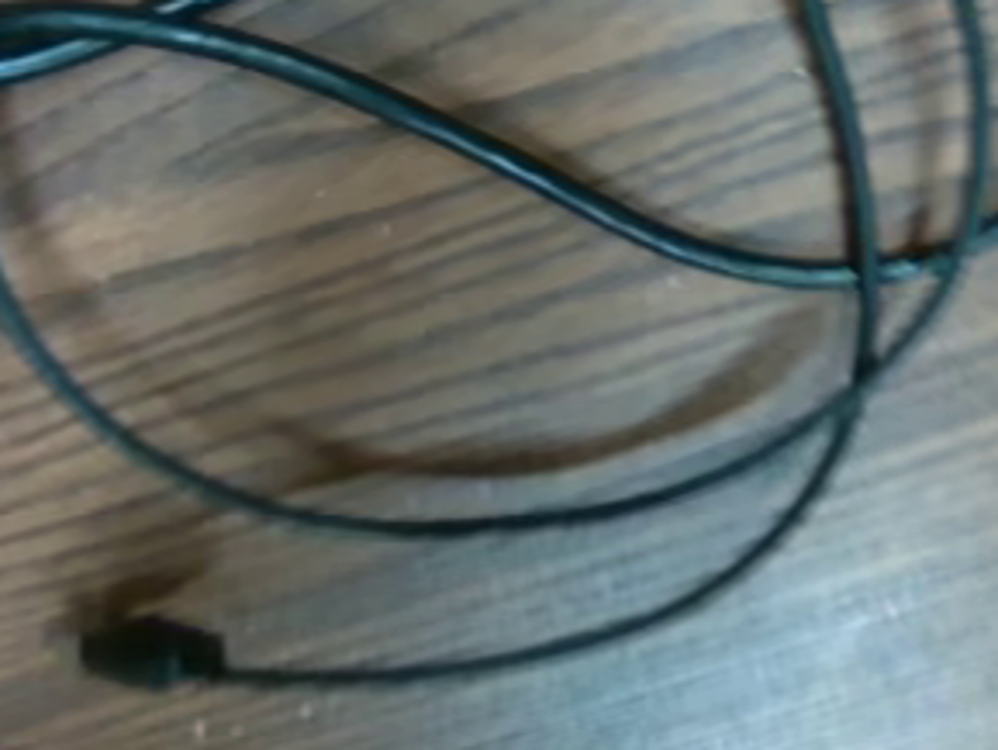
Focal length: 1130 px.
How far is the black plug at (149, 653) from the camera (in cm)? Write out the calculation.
True size ≈ 2.5 cm
Edge pixels: (81, 653), (226, 653)
Size in the image = 226 - 81 = 145 px
Depth = focal length · true size / size in the image = 1130 · 2.5 / 145 = 19.5 cm
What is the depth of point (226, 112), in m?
0.17
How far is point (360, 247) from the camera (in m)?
0.18
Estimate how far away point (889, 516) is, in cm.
20.5
